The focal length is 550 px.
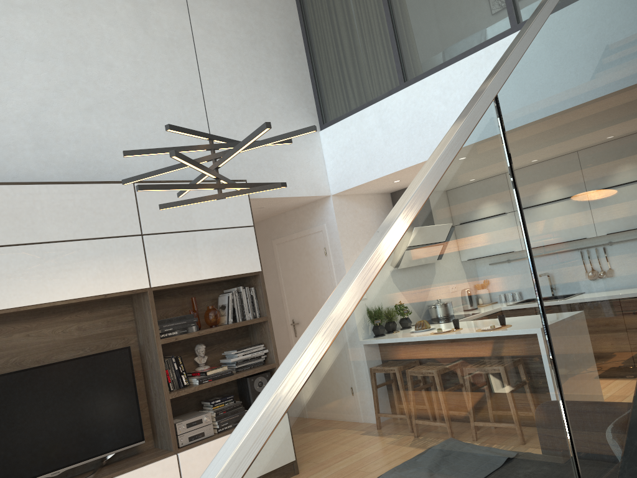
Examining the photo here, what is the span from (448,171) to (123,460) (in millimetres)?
3813

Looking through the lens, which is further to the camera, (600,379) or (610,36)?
(610,36)

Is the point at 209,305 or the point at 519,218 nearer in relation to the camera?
the point at 519,218

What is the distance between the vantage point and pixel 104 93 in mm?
4400

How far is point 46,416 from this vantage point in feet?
11.7

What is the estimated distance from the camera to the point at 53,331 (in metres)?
3.82

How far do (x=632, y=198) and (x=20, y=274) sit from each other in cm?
338

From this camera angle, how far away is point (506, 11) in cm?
429

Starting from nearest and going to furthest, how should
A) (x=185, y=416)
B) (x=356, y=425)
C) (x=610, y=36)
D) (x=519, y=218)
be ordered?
(x=356, y=425), (x=519, y=218), (x=610, y=36), (x=185, y=416)

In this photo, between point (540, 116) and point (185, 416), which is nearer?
point (540, 116)

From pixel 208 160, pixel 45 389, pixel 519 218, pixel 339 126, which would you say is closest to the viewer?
pixel 519 218

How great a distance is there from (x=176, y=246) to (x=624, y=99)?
11.0ft

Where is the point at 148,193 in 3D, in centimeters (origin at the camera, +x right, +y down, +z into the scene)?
(-126, -34, 411)

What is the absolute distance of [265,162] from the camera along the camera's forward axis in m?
5.35

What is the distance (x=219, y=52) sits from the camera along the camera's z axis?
5.23m

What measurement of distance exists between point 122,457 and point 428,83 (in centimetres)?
387

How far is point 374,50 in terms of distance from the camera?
5.32 meters

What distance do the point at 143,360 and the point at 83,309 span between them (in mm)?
577

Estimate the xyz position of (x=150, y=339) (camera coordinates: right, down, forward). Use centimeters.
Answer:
(-122, 73, 401)

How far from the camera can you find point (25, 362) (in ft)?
12.0

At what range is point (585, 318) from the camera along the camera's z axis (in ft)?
3.44

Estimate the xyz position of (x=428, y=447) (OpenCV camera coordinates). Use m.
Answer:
(0.14, 0.26, 0.70)

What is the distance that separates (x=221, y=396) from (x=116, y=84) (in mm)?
2662
